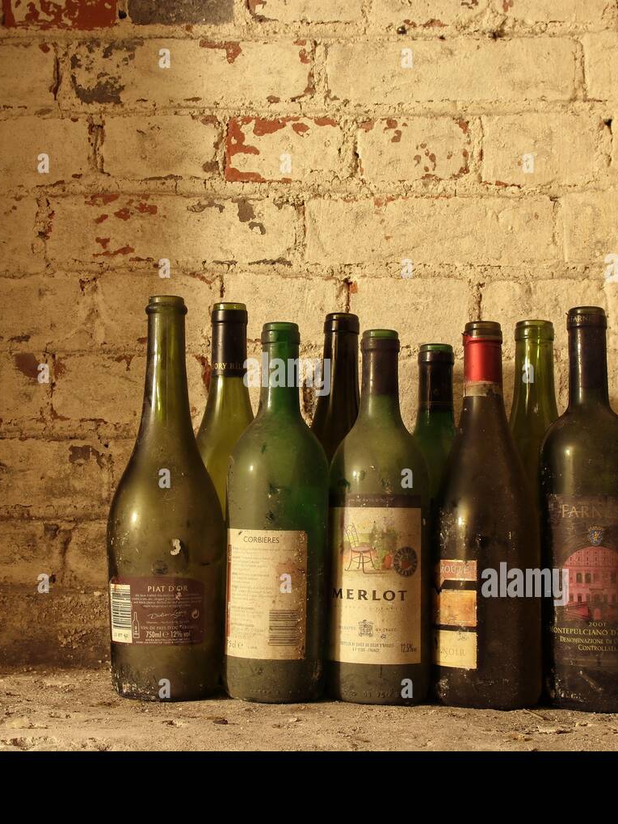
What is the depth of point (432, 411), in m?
1.190
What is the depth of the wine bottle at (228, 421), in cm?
122.1
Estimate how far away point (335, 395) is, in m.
1.236
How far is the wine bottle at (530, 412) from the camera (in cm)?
122.3
